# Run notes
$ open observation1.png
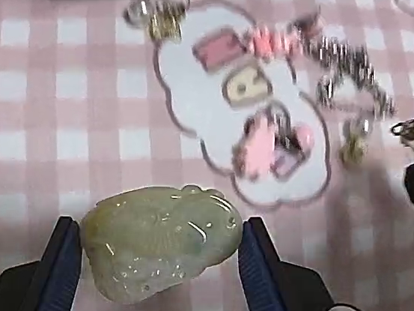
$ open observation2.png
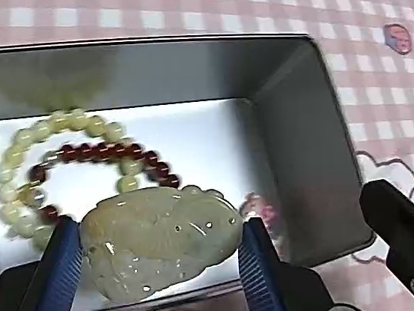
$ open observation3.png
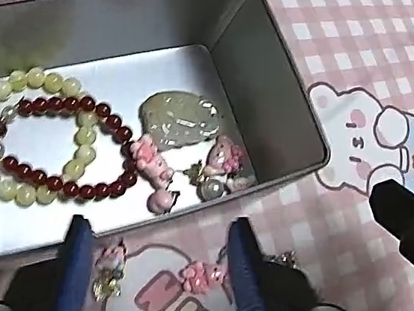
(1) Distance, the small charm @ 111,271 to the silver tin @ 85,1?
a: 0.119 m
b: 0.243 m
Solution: a
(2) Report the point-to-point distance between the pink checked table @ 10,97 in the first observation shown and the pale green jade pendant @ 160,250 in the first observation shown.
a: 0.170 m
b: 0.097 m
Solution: b
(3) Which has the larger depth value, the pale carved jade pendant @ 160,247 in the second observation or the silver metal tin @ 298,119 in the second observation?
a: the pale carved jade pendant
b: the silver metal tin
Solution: b
